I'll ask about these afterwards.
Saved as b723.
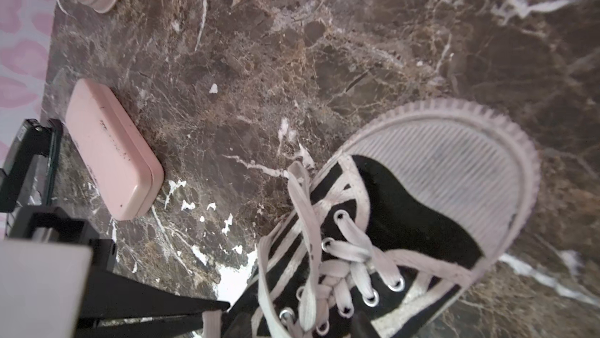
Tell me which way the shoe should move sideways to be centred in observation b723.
left
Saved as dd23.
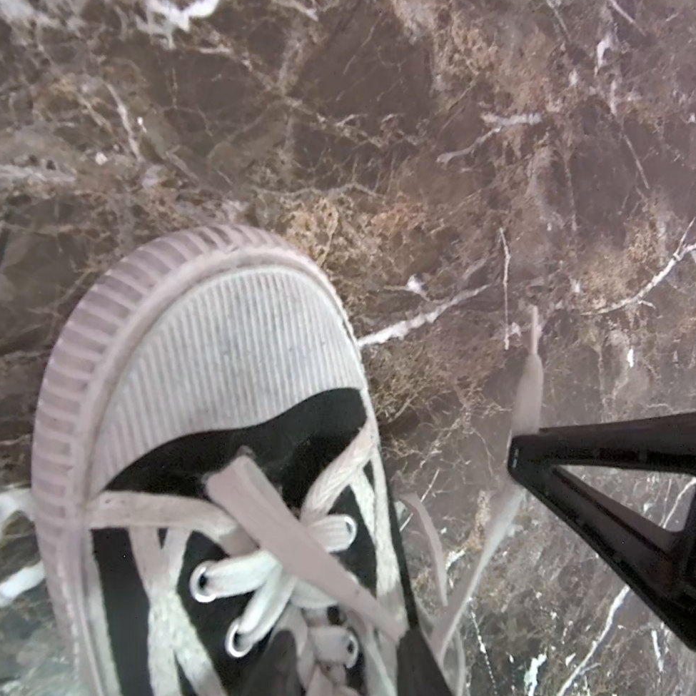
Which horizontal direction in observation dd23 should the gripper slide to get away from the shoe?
right
